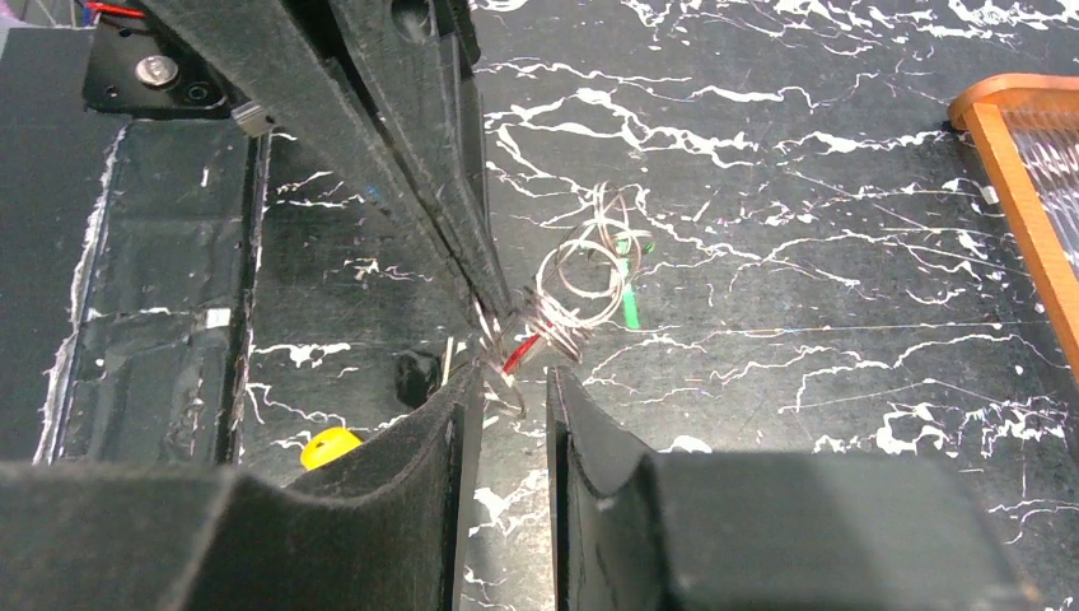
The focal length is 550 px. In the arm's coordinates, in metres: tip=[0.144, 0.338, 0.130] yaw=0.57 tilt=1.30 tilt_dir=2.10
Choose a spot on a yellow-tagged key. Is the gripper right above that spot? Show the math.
Yellow-tagged key: at (320, 446)
Where the gripper would land: (485, 450)
Offset right in the image ~ -0.070 m
Offset up in the image ~ -0.002 m
Image right, in the arm's axes = (cos(yaw), sin(yaw)) = (cos(0.57), sin(0.57)) = (0.842, 0.540)
Image up, in the arm's axes = (-sin(yaw), cos(yaw)) = (-0.540, 0.842)
Move = offset right * image right + offset up * image up = -0.070 * (0.842, 0.540) + (-0.002) * (-0.540, 0.842) = (-0.058, -0.039) m
Goal = tip + move = (0.144, 0.338) + (-0.058, -0.039) = (0.086, 0.299) m
Length of the move = sqrt((-0.058)**2 + (-0.039)**2) = 0.070 m
Lined up (within 0.02 m)? 0.070 >= 0.02, so no
